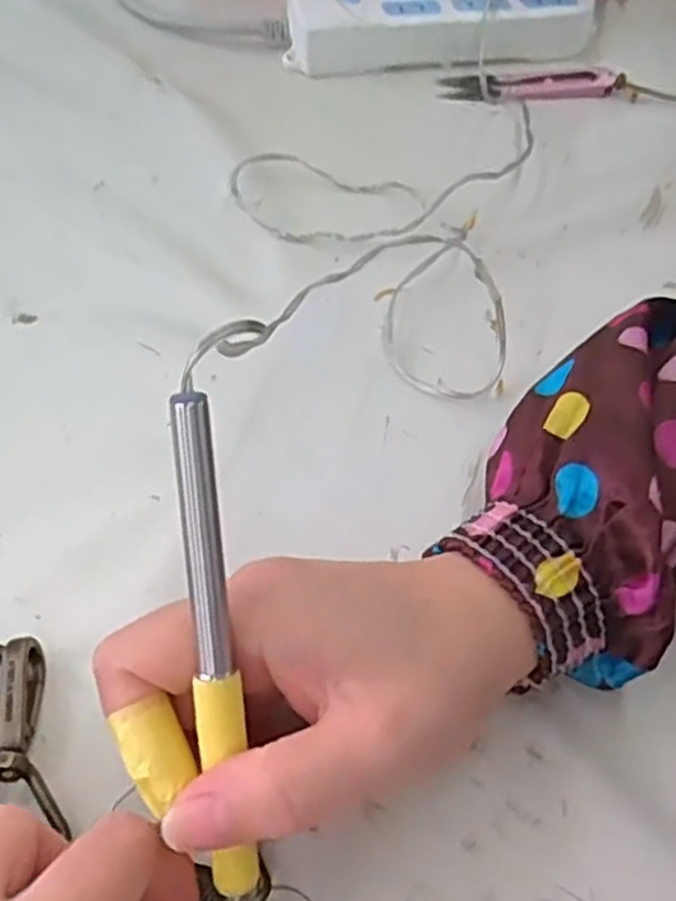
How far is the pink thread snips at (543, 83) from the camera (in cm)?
48.2
